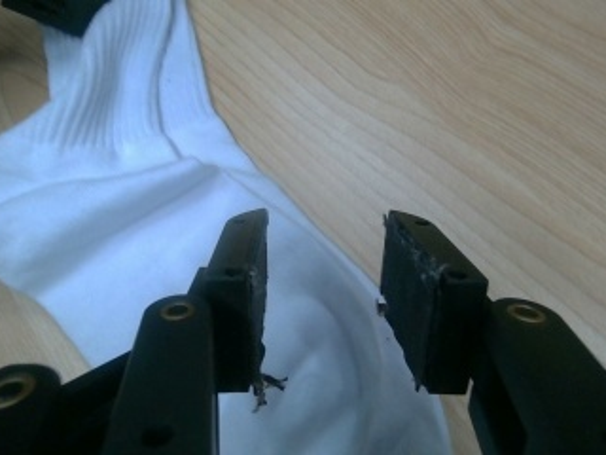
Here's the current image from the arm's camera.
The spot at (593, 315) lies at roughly 5.7 inches from the camera.
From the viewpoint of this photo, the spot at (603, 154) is 6.6 inches away.
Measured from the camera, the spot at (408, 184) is 6.5 inches away.
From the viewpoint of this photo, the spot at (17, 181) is 6.2 inches away.
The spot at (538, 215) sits 6.2 inches from the camera.
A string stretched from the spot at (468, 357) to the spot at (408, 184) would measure 3.9 inches.
